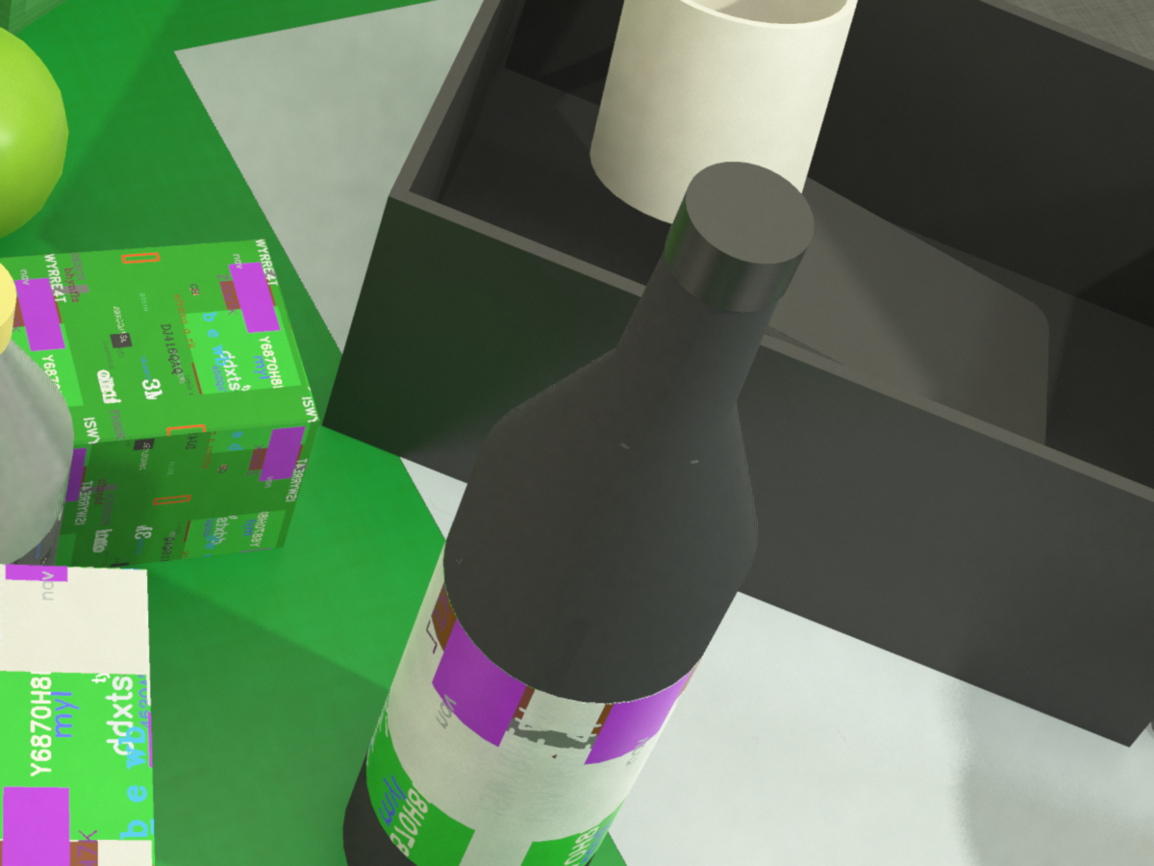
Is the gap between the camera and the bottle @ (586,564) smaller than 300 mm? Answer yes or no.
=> no
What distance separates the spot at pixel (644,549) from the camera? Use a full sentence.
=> From the lens, the spot at pixel (644,549) is about 635 mm away.
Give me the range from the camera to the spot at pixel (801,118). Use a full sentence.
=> Looking through the camera, the spot at pixel (801,118) is about 852 mm away.
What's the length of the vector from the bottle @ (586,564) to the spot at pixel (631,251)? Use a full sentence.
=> Between the bottle @ (586,564) and the spot at pixel (631,251), the distance is 352 mm.
